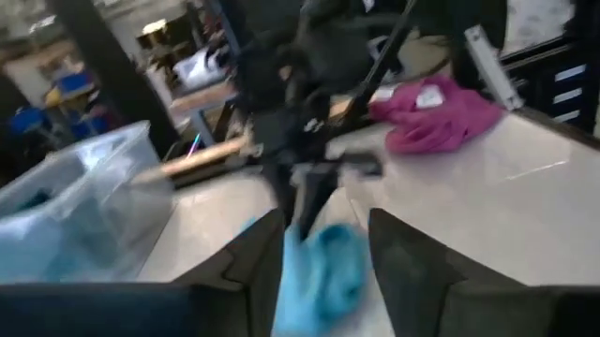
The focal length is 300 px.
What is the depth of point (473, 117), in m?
0.421
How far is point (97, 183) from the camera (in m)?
0.373
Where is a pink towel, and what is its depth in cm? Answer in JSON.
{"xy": [434, 129], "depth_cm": 40.2}
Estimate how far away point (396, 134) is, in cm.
44.0
